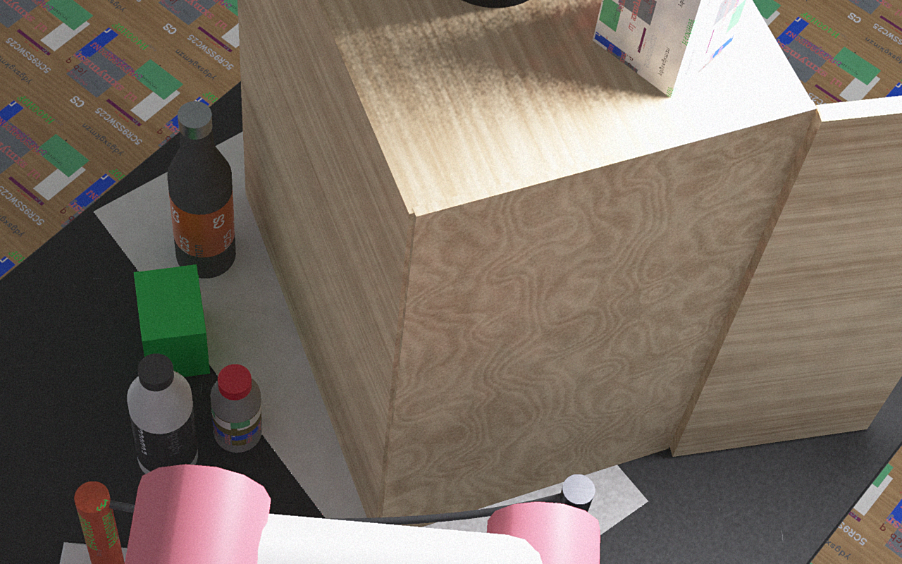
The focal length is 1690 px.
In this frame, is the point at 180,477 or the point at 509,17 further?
the point at 509,17

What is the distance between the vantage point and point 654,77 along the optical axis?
115.8cm

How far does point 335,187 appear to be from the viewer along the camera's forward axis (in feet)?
4.245

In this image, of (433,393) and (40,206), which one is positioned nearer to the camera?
(433,393)

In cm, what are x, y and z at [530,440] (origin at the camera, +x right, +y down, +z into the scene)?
(7.0, 14.0, 148.3)

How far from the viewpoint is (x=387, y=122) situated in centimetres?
113.1

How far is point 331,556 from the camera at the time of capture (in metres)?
0.966

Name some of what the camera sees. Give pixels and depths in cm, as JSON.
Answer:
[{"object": "block", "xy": [173, 317], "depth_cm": 156.5}]

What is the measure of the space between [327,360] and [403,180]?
461mm

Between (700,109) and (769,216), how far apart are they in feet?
0.518

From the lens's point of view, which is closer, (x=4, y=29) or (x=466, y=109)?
(x=466, y=109)

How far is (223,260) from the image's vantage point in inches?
65.67

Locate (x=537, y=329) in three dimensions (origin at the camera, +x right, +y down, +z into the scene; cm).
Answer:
(6.6, 3.7, 129.9)

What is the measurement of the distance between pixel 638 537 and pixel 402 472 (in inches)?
10.57

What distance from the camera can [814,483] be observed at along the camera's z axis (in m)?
1.620

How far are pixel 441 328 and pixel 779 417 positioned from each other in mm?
479

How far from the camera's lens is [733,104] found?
3.813 ft

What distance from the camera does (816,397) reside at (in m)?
1.563
